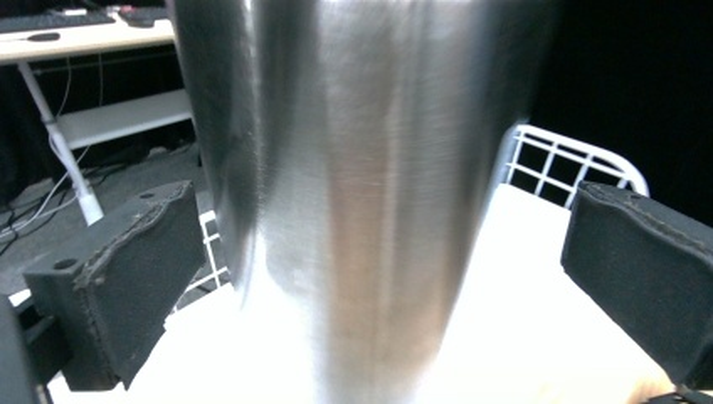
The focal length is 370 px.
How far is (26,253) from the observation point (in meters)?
1.44

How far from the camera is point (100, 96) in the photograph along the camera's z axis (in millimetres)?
1713

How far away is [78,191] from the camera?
1540 millimetres

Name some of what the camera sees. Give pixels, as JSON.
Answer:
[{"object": "steel cup", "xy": [362, 184]}]

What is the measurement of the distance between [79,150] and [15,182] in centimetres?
29.0

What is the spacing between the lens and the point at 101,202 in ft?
5.30

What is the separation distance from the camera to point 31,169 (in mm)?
1671

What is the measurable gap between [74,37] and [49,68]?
0.60m

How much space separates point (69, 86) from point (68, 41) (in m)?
0.67

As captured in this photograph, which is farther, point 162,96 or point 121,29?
point 162,96

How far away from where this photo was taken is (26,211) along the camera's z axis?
5.359 ft

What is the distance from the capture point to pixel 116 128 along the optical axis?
1.62m

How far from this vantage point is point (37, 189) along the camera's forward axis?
1.73 meters

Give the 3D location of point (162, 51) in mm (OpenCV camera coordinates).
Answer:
(-969, -752, 1805)

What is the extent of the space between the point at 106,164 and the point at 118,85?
1.293 feet

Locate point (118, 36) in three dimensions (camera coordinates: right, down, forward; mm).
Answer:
(-783, -546, 1190)
